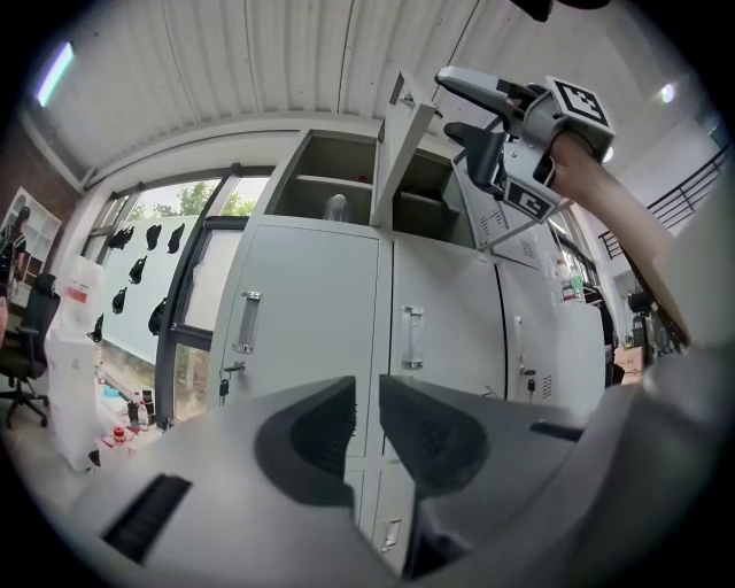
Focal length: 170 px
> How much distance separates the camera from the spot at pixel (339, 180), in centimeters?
45.5
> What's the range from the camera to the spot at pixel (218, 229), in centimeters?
101.6
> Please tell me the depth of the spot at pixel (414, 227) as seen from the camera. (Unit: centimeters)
58.0
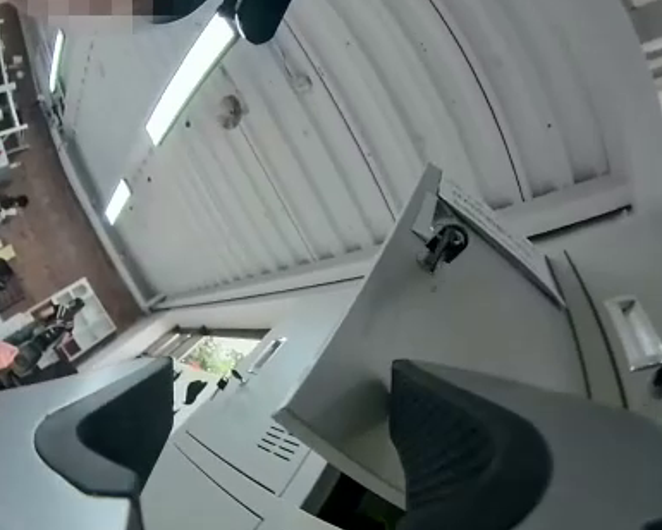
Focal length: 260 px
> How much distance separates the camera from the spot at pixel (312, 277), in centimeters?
188.2
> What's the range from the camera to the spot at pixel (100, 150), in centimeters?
265.9
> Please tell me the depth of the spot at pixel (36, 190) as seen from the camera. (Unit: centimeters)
250.1
